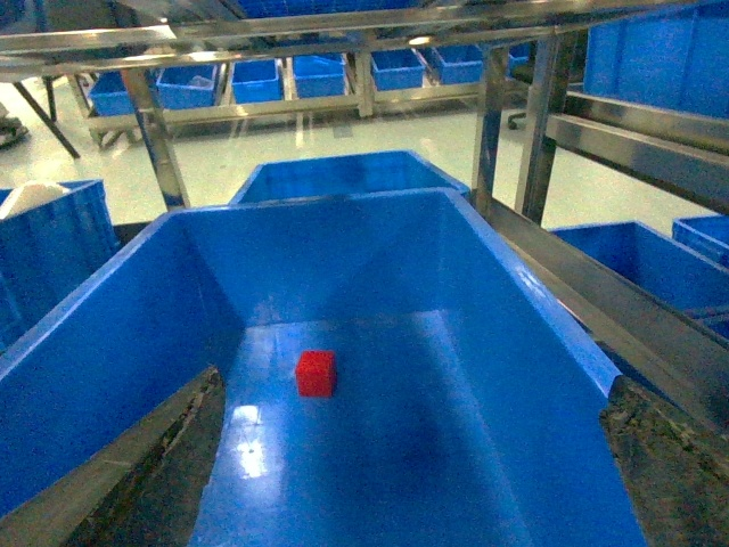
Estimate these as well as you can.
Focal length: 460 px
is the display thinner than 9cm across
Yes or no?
This image doesn't seem to have a display in it.

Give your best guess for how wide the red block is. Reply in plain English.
A grasp on the red block requires a jaw opening of about 4.3cm.

